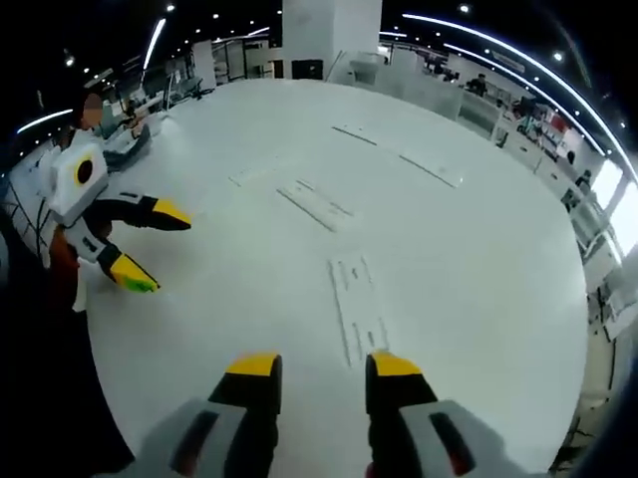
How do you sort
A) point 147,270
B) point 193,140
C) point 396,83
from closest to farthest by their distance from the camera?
point 147,270, point 193,140, point 396,83

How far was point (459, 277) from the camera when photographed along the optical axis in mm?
187

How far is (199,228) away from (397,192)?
254 millimetres

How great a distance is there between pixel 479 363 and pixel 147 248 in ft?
1.265

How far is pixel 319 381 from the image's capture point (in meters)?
0.133

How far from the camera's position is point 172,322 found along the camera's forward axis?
0.150m

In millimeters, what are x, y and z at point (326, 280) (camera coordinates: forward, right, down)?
(183, 5, 25)

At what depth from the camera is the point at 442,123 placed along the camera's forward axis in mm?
532

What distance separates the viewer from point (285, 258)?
19.6 cm

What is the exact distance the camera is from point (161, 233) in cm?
21.1

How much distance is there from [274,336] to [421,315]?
0.125 metres

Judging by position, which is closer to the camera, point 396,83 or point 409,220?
point 409,220

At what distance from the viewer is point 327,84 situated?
82.1 cm

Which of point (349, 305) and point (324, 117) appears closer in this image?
point (349, 305)

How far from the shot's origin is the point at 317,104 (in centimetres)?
52.6

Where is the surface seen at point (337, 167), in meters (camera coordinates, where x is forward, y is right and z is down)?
(0.292, 0.024, -0.123)

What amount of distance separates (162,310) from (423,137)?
0.575 metres

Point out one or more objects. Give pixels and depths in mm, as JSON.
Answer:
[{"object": "slotted white strip", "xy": [357, 309], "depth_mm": 168}, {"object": "white table", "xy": [478, 299], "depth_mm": 172}]
